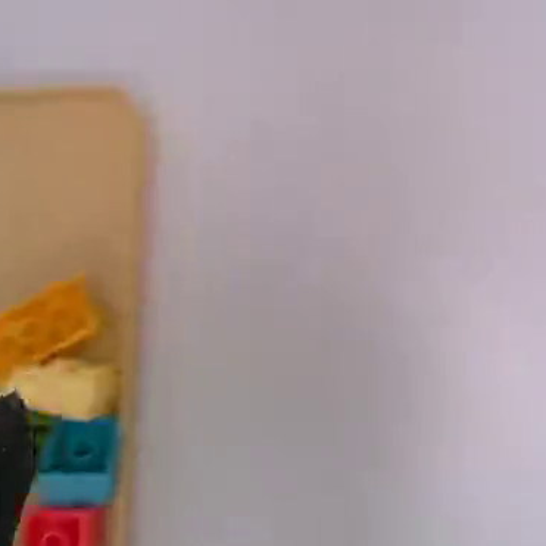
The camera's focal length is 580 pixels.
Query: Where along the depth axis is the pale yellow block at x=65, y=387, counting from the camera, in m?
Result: Around 0.279m.
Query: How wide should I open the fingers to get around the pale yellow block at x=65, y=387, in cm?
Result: Around 2.8cm.
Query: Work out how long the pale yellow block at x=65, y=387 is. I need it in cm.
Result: Around 5.2cm.
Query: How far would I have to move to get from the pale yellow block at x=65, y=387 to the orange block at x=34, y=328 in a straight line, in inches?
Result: Around 1.5in.
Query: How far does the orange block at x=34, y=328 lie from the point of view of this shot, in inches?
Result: Around 11.7in.
